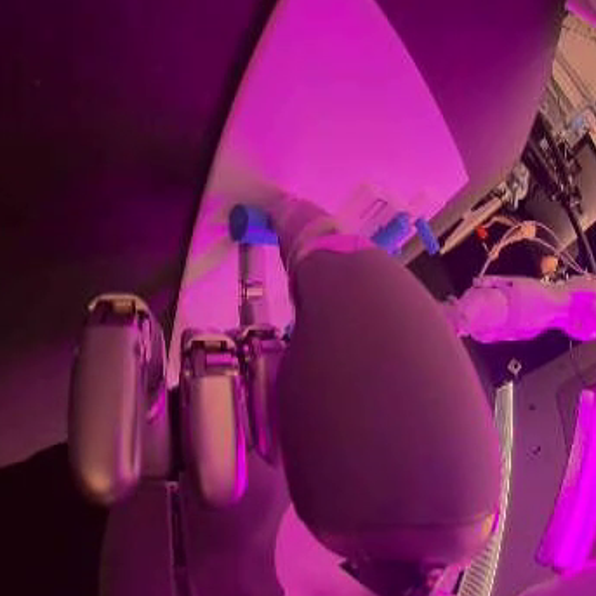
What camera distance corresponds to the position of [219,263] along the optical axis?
0.449 ft

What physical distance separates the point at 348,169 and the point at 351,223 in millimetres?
44

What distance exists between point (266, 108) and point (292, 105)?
0.037ft

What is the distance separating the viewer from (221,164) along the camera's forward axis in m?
0.085

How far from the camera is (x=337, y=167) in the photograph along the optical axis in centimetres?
12.5

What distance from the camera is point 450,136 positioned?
0.527ft

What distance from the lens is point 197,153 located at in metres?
0.078

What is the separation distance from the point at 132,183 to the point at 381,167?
0.147 metres

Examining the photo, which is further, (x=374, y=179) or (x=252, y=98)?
(x=374, y=179)

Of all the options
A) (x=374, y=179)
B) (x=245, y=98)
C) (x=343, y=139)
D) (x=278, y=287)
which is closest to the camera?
(x=245, y=98)

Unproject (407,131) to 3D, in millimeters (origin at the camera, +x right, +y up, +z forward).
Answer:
(70, 87, 127)

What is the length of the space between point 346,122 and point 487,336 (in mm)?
476

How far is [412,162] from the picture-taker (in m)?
0.164

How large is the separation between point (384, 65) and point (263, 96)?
0.058m

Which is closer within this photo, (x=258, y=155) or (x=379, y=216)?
(x=258, y=155)

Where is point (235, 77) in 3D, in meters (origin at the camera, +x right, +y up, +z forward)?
(-0.021, 0.059, 0.063)

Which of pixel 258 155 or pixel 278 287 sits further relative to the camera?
pixel 278 287

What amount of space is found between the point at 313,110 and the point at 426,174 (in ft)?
0.542

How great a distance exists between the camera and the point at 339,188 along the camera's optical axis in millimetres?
144

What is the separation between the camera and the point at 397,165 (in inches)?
6.14

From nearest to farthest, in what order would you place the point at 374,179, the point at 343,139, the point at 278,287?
the point at 343,139
the point at 374,179
the point at 278,287

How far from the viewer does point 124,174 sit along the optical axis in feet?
0.215

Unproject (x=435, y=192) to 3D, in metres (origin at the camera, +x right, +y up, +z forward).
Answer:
(0.171, 0.107, 0.252)
